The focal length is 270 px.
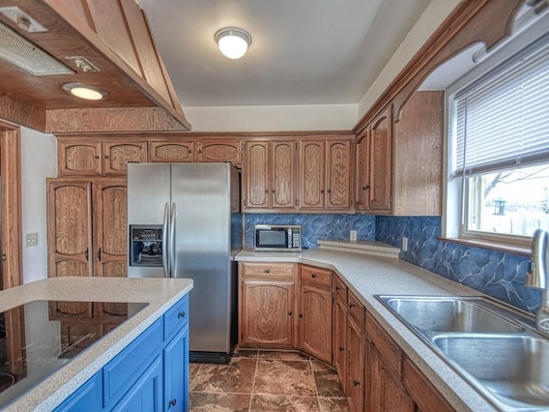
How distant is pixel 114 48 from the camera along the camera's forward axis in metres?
1.02

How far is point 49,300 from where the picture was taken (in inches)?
49.1

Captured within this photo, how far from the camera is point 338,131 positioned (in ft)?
9.22

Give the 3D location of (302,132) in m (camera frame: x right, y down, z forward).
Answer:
(0.28, -0.75, 2.82)

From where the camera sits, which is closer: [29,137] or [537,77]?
[537,77]

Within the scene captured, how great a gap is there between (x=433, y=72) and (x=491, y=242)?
98cm

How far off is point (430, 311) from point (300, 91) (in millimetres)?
2224

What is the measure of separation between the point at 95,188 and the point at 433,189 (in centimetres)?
288

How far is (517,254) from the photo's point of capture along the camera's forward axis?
1.26 m

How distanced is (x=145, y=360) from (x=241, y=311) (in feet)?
4.86

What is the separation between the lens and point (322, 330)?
7.68ft

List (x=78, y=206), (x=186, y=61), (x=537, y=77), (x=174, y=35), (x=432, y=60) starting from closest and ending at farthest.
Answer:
1. (x=537, y=77)
2. (x=432, y=60)
3. (x=174, y=35)
4. (x=186, y=61)
5. (x=78, y=206)

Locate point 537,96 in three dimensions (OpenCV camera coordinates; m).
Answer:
(1.15, -0.48, 1.26)

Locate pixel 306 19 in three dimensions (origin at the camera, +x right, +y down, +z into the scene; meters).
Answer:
(0.20, -1.16, 1.72)

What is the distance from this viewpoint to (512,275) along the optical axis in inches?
51.2

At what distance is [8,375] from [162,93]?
51.1 inches

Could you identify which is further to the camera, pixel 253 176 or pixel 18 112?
pixel 253 176

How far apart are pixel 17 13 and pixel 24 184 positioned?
223cm

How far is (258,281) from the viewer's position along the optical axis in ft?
8.31

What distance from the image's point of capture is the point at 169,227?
226 centimetres

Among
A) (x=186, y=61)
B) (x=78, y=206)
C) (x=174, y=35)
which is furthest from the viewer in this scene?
(x=78, y=206)

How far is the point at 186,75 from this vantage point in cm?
240

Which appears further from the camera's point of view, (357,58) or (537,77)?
(357,58)
